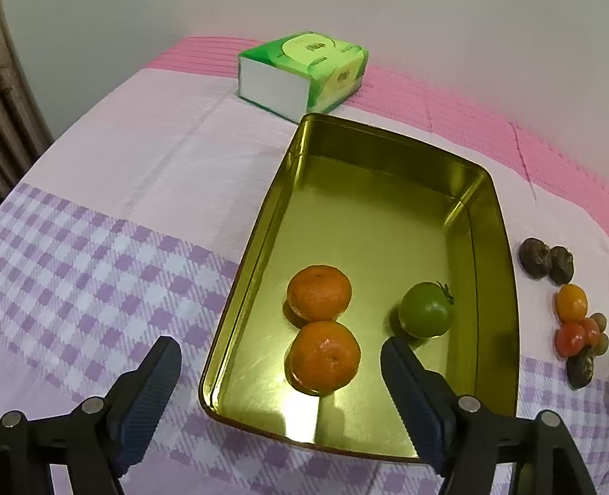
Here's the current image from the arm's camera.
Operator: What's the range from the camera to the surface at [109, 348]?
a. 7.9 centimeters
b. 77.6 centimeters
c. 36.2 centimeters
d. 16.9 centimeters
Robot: d.
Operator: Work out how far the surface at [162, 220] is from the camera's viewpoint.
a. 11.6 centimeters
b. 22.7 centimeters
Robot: b.
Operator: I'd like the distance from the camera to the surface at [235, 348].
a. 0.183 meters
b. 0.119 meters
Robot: a.
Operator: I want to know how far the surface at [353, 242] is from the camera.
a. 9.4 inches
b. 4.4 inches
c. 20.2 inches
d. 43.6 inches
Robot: a.
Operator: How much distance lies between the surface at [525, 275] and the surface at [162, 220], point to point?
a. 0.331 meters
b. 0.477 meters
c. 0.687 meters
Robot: a.
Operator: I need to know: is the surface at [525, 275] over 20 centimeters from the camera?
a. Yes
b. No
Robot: a.
